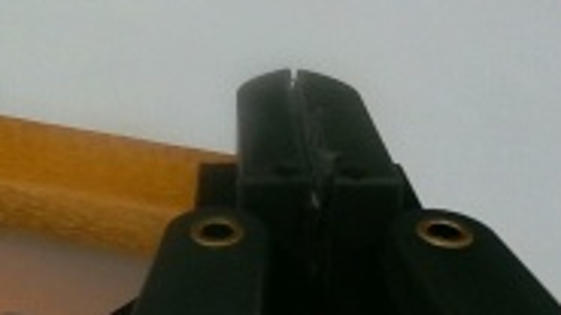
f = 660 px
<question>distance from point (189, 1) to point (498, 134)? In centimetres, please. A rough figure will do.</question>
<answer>roughly 16 cm</answer>
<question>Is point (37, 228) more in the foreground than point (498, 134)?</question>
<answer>Yes.</answer>
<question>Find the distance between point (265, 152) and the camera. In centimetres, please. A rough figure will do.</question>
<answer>I'd estimate 8 cm.</answer>
